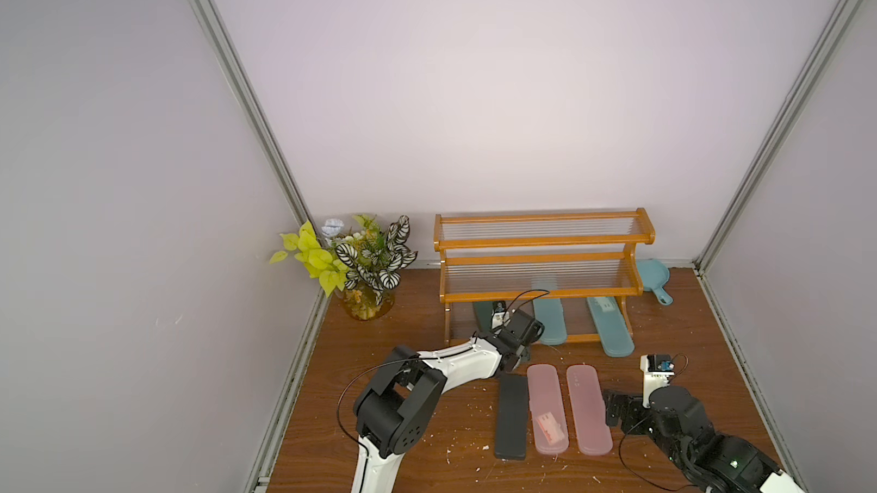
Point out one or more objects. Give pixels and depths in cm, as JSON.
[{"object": "black pencil case", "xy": [512, 399], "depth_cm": 92.4}, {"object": "potted plant in vase", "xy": [362, 259], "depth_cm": 90.4}]
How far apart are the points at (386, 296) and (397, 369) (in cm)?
60.9
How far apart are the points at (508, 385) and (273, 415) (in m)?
0.591
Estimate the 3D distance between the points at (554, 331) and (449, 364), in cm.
49.7
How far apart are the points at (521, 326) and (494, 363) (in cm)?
12.0
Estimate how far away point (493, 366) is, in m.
0.699
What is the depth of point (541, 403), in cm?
92.6
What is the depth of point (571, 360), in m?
1.021
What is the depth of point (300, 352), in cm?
109.8
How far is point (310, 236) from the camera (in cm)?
94.1
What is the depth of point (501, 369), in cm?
72.5
